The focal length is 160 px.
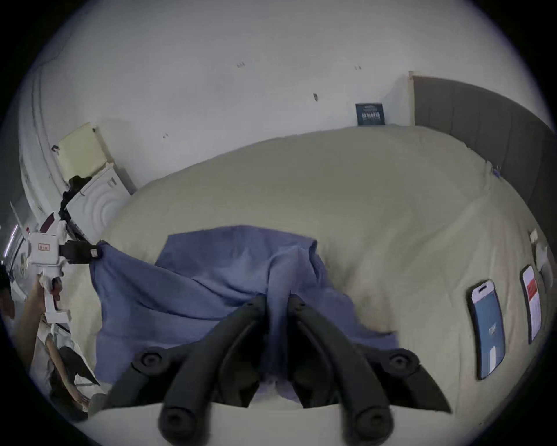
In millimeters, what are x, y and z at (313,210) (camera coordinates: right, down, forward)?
(68, -26, 319)

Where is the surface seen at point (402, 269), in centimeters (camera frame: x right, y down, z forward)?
(17.6, 6.5, 18.5)

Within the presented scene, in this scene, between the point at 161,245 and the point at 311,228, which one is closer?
the point at 311,228

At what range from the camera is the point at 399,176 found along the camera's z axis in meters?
0.324

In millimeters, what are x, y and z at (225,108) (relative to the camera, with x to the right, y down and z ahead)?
(-301, -657, 763)

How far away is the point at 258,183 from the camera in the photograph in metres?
0.460

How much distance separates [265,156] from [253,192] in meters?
0.285

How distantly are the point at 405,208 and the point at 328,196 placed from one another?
16.3cm

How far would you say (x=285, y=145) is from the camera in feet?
2.303

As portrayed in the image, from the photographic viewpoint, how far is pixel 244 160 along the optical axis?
0.675 metres

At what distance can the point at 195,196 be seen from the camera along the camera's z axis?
0.525 m

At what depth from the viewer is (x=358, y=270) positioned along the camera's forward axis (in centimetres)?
20.7

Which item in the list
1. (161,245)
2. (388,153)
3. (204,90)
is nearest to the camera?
(161,245)

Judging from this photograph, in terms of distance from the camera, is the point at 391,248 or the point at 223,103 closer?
the point at 391,248

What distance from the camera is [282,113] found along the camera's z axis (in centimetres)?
78.4

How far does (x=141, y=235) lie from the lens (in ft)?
1.443

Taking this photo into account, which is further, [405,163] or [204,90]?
[204,90]

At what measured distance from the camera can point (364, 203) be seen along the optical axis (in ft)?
0.968

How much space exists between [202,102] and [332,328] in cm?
111.0

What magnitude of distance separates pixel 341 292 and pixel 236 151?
906 mm

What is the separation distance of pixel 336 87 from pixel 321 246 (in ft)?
2.955

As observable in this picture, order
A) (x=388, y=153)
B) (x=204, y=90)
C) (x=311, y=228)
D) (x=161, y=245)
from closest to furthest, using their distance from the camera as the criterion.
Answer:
(x=311, y=228) < (x=161, y=245) < (x=388, y=153) < (x=204, y=90)

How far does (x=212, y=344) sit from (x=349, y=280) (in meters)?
0.194
